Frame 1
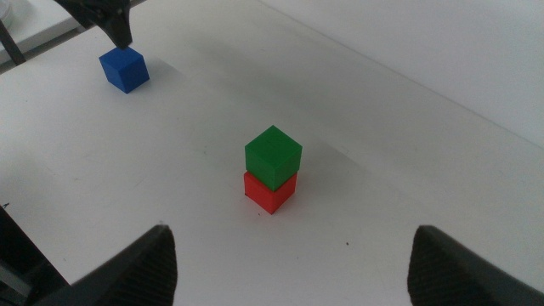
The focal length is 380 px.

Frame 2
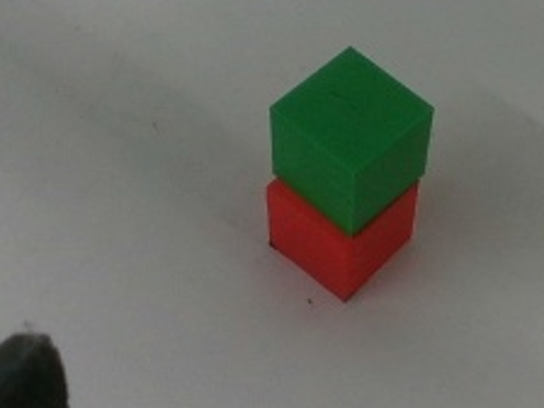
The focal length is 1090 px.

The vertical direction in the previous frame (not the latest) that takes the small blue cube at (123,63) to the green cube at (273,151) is down.
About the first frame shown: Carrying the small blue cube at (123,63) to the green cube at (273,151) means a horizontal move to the right in the frame.
